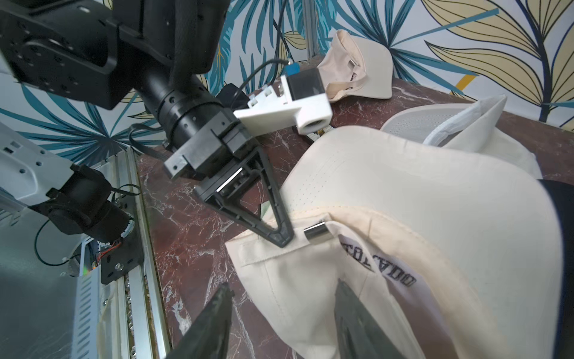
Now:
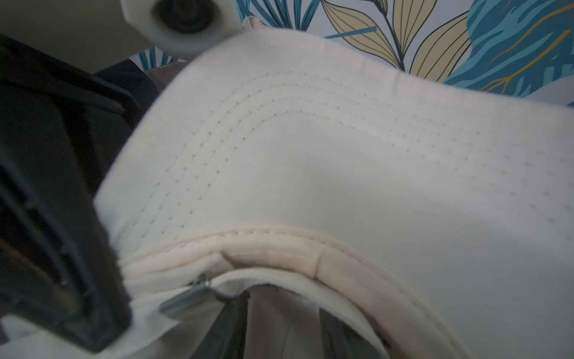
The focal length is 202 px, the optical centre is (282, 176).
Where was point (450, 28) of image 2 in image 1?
out of view
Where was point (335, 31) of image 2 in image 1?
[437, 24]
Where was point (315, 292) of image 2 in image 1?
moved
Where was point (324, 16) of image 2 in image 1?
[422, 10]
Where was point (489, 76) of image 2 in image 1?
out of view
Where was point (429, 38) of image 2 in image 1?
out of view
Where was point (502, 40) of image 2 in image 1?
out of view
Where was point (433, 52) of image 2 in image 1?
out of view
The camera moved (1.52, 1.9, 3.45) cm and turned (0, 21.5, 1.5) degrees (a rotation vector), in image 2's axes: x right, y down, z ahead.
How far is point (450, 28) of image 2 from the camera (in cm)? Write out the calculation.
Same point in image 1: out of view, so can't triangulate
Estimated depth ≈ 38.3 cm
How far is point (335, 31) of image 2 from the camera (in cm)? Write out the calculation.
Same point in image 1: (437, 24)
Lens distortion: small, but non-square pixels can throw off triangulation
Estimated depth ≈ 51.4 cm
